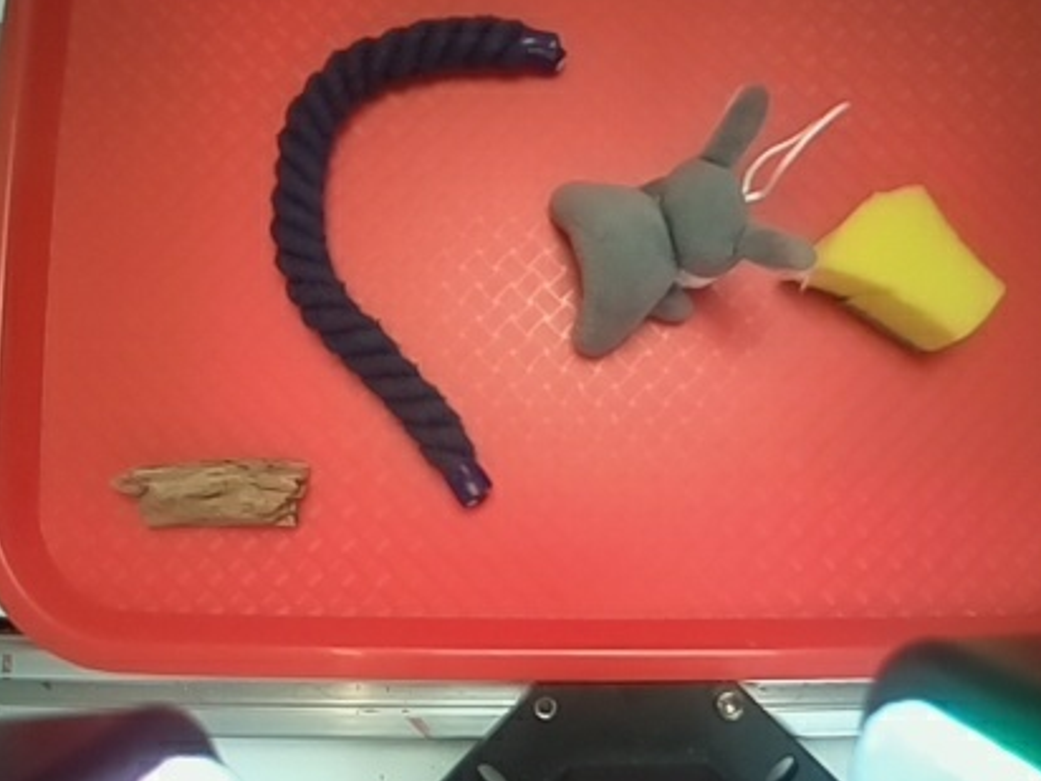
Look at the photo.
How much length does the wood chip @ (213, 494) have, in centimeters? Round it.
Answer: I'd say 6 centimeters.
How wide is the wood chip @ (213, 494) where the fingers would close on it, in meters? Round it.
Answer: It's about 0.02 meters across.
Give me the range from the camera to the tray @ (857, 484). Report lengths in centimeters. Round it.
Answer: That's 28 centimeters.
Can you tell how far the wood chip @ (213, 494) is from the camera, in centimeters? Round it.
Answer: Approximately 26 centimeters.
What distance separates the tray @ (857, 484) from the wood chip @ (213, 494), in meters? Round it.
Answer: Close to 0.21 meters.
